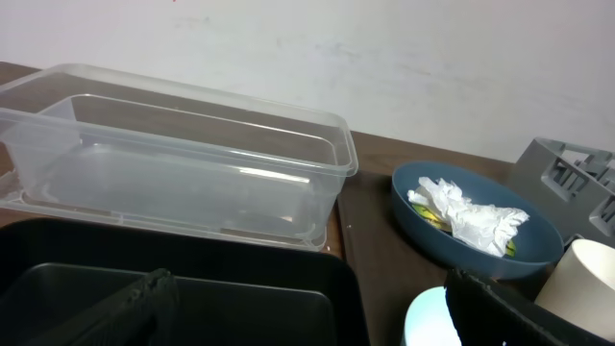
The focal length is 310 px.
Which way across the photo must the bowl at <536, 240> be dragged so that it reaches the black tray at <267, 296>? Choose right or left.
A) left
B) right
A
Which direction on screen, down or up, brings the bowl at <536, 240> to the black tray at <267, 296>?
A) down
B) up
A
